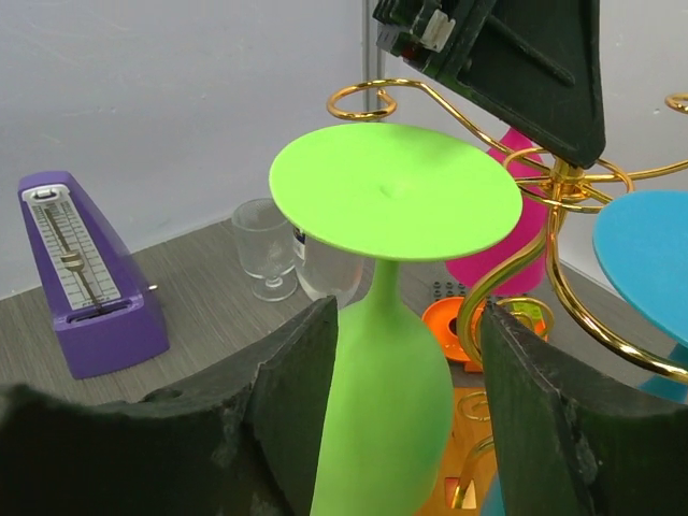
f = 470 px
Operator: How far should the hand move laterally to line up with the purple metronome?
Robot: Measured left/right from the fingertips, the purple metronome sits 31.1 cm to the left.
Operator: the depth at the purple metronome?
Robot: The distance between the camera and the purple metronome comes out to 46.3 cm.
